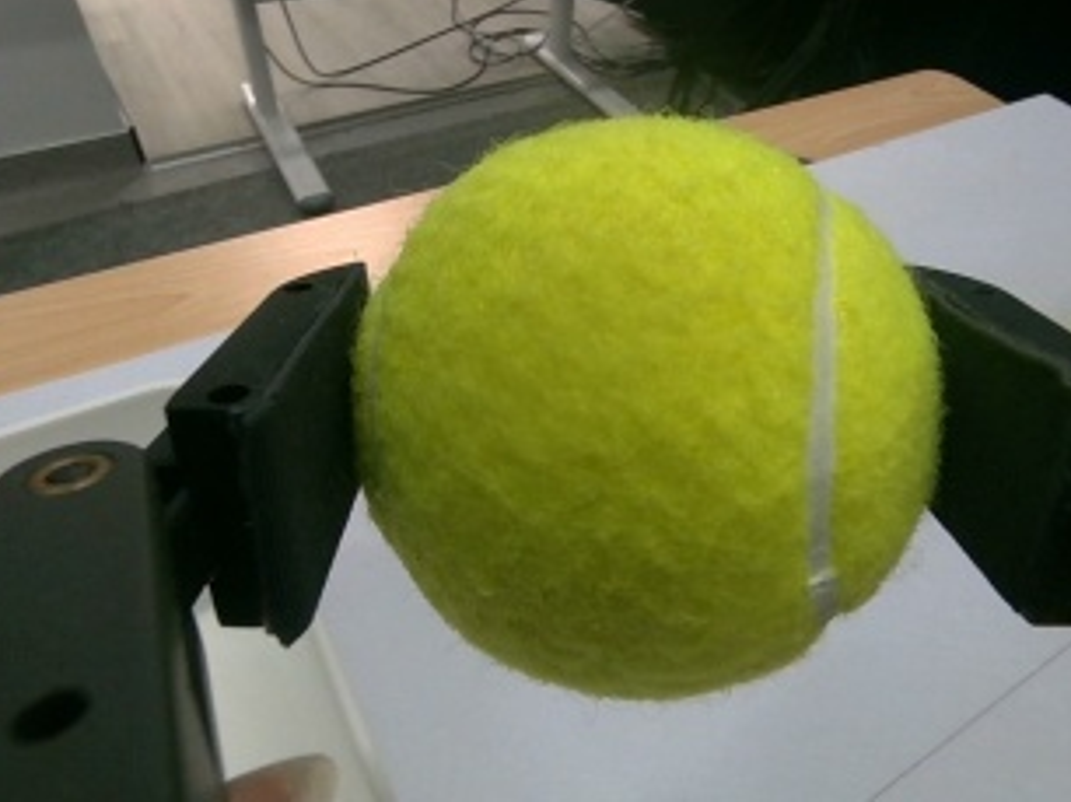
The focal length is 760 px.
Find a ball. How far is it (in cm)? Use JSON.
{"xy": [645, 397], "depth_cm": 7.0}
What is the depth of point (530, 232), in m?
0.08
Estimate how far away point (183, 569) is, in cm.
7.5
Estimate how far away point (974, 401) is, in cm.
9.1
